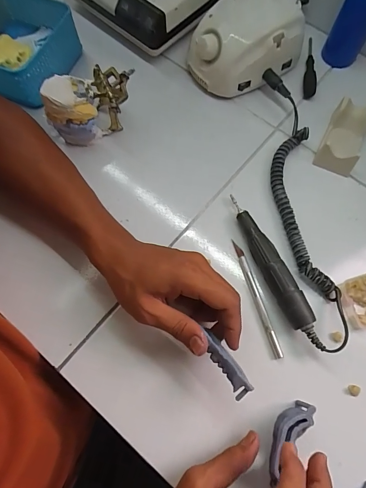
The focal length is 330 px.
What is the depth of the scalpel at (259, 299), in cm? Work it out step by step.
Endpoints: (237, 245), (280, 358)
Real span ≈ 13.5 cm
Apparent span = √((280 - 237)² + (358 - 245)²) = 121 px
Depth = focal length · real span / apparent span = 330 · 13.5 / 121 = 36.8 cm
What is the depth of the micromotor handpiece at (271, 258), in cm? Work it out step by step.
Endpoints: (230, 198), (308, 329)
Real span ≈ 17.1 cm
Apparent span = √((308 - 230)² + (329 - 198)²) = 152 px
Depth = focal length · real span / apparent span = 330 · 17.1 / 152 = 37.1 cm
